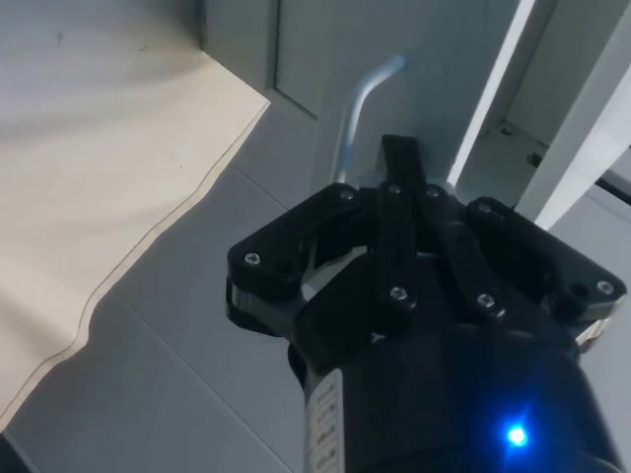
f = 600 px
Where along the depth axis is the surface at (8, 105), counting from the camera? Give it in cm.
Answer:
45.3 centimeters
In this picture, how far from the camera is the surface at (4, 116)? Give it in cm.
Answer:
45.6 centimeters
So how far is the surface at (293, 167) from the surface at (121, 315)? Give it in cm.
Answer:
51.6 centimeters
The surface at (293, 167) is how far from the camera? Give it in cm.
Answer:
135.7 centimeters
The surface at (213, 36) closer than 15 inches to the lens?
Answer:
no
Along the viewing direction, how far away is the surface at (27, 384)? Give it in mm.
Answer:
676 millimeters
